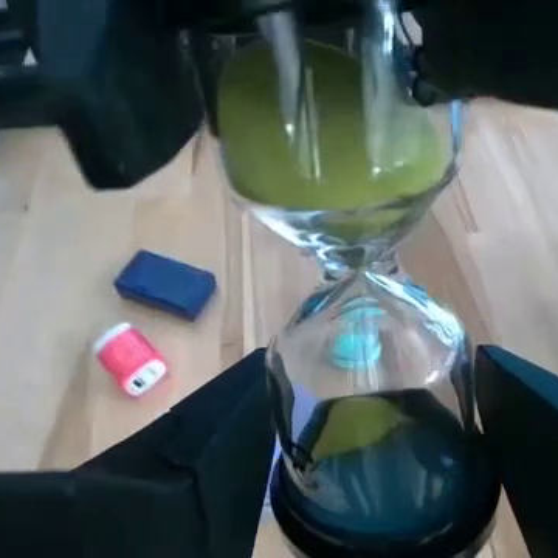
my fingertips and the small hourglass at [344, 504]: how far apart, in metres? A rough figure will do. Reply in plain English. 0.03 m in a straight line.
